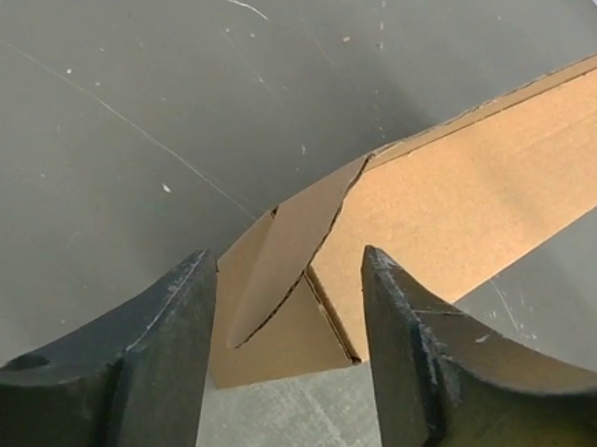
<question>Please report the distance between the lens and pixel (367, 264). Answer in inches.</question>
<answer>5.4 inches</answer>
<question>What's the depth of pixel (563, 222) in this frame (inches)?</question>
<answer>9.6 inches</answer>
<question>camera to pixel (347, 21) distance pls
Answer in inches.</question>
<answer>18.9 inches</answer>
